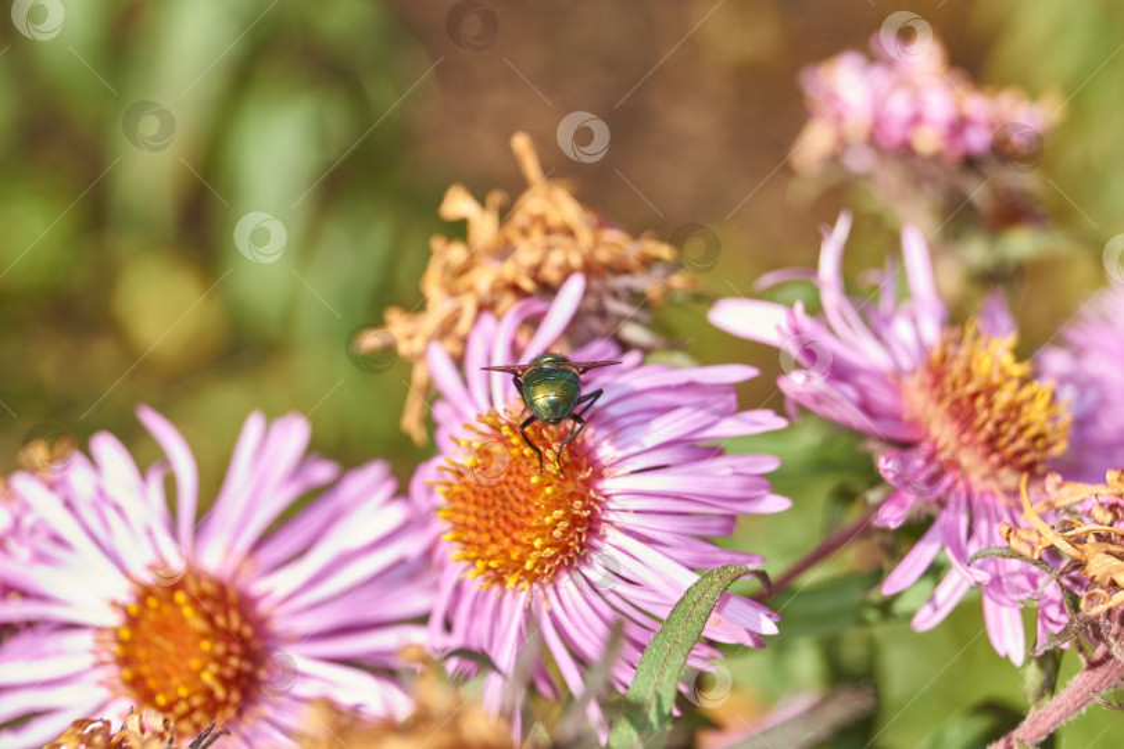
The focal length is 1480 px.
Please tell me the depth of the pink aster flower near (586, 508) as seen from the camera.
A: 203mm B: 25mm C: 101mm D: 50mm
C
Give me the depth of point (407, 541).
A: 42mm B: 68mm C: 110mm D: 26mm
C
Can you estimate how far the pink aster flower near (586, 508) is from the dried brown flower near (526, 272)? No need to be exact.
22mm
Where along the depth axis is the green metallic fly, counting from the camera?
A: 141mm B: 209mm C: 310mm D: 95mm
D
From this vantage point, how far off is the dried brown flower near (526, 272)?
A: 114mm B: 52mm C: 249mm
A
